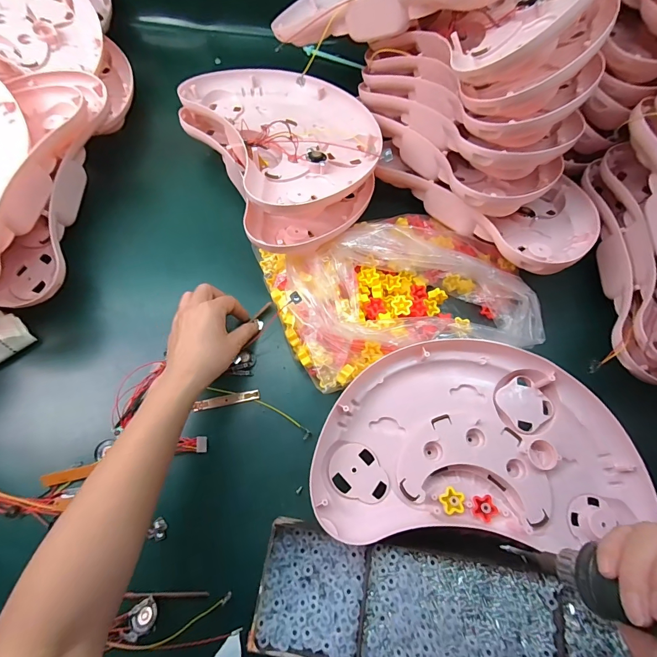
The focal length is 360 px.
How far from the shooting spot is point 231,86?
58.1 centimetres

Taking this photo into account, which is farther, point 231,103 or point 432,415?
point 231,103

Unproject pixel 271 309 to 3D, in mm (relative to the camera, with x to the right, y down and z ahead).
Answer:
(-77, -26, 495)

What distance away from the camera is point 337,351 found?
43.1 centimetres

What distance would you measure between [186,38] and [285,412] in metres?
0.819

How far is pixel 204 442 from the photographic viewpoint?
1.384 feet

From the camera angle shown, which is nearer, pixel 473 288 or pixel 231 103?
pixel 473 288

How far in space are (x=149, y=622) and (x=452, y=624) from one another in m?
0.292

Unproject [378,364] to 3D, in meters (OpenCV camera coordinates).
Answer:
(0.057, 0.041, 0.415)

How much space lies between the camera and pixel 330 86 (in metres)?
0.569

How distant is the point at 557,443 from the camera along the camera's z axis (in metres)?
0.413

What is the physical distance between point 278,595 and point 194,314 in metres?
0.295

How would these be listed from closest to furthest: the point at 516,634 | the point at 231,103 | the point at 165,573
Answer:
the point at 516,634, the point at 165,573, the point at 231,103

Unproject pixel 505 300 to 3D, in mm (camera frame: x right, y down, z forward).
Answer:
(235, -38, 483)

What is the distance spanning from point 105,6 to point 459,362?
905 mm

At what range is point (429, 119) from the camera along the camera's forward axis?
19.67 inches

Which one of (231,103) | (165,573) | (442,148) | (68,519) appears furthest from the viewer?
(231,103)

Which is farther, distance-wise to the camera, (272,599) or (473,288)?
(473,288)

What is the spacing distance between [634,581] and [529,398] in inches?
9.42

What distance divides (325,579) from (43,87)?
0.719 metres

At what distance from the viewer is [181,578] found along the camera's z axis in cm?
37.7

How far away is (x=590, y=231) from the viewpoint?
0.457 m

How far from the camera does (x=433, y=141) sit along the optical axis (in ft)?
1.657
